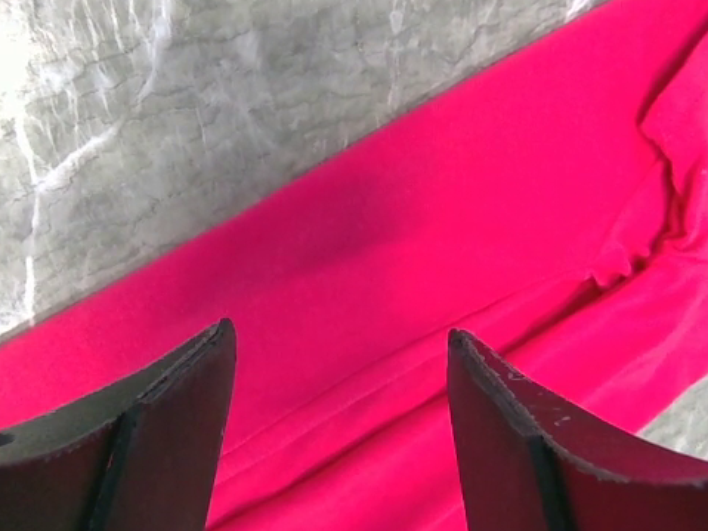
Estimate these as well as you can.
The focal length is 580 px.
Looking at this photo, what's the depth of the red cloth at (484, 179)?
22.8 cm.

How far is the point at (534, 361) from me, looking through this camera?
25.5 cm.

Which is the more distant of the point at (138, 284) and the point at (538, 96)?
The point at (538, 96).

